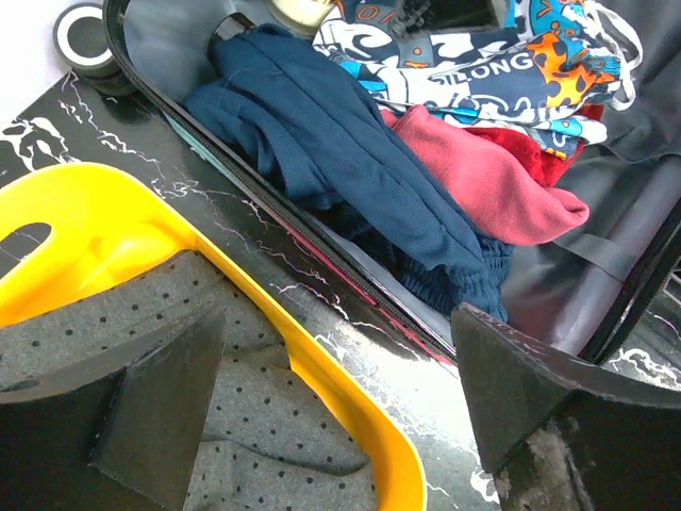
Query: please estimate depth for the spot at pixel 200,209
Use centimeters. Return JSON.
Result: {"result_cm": 36.0}
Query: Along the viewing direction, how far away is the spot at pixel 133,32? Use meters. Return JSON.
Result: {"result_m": 0.275}
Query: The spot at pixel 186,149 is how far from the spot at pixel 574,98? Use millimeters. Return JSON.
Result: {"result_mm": 317}
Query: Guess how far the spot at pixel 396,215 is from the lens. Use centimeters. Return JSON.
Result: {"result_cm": 24.3}
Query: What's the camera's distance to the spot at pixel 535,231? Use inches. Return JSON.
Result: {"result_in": 11.6}
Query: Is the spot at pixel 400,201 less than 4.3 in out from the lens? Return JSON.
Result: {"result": false}
